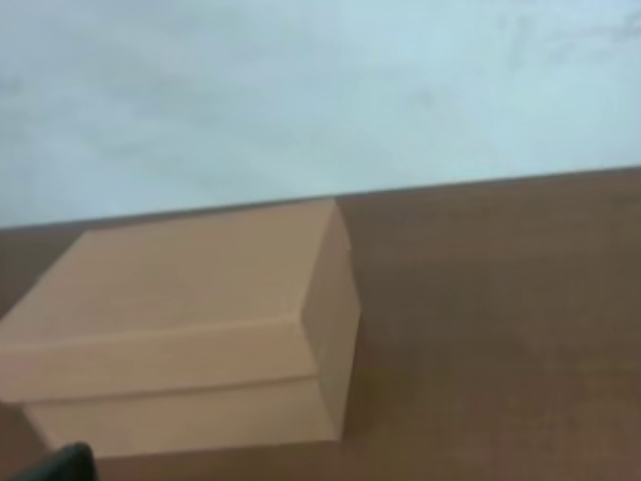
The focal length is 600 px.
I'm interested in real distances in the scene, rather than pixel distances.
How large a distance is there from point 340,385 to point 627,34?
1.333 feet

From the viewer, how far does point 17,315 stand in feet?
1.26

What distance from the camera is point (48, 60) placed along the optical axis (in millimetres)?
680

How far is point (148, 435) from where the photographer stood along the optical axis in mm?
387

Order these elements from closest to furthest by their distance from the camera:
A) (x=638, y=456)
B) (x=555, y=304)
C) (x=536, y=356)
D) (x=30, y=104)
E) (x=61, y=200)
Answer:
(x=638, y=456), (x=536, y=356), (x=555, y=304), (x=30, y=104), (x=61, y=200)

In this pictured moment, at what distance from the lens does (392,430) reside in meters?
0.36

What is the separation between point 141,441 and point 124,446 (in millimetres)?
13

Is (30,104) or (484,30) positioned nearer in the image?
(484,30)

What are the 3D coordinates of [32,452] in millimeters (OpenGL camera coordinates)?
(-194, -144, -428)

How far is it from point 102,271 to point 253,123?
11.66 inches

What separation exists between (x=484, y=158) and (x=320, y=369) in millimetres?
359

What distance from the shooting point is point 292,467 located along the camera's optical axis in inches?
14.12

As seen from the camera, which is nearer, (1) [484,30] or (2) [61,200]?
(1) [484,30]

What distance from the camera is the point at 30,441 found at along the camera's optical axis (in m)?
0.44

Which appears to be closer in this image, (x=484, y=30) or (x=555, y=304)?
(x=555, y=304)

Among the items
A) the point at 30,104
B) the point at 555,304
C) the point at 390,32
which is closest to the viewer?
the point at 555,304

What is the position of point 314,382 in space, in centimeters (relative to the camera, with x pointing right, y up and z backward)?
(-0.2, -8.0, -34.1)

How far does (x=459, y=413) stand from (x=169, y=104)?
47.0 centimetres

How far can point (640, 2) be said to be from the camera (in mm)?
501

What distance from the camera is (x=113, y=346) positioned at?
0.34 meters

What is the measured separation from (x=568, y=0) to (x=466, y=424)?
1.274ft

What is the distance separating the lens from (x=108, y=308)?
36.6cm

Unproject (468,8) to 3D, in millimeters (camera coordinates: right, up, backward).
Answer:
(136, 213, -542)
